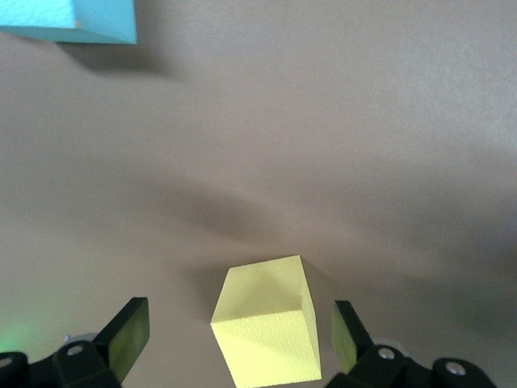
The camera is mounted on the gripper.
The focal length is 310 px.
(1) Suppose the robot is aiming for the yellow block at pixel column 262, row 323 but is positioned above the blue block at pixel column 58, row 20 by mistake. To fix this, should it move left or right?
Solution: right
(2) Would nudging the yellow block at pixel column 262, row 323 rightward in the camera's view give it more room from the blue block at pixel column 58, row 20?
Solution: yes
(3) Ranked by vertical place in the image, with rank 1 nearest the top edge, which of the yellow block at pixel column 262, row 323 or the blue block at pixel column 58, row 20 has the higher-numbered rank?
Solution: the yellow block
(4) For a loop over y counting down from height-1 in top-left-origin pixel coordinates, which is reached first, the yellow block at pixel column 262, row 323 or the blue block at pixel column 58, row 20?
Solution: the yellow block
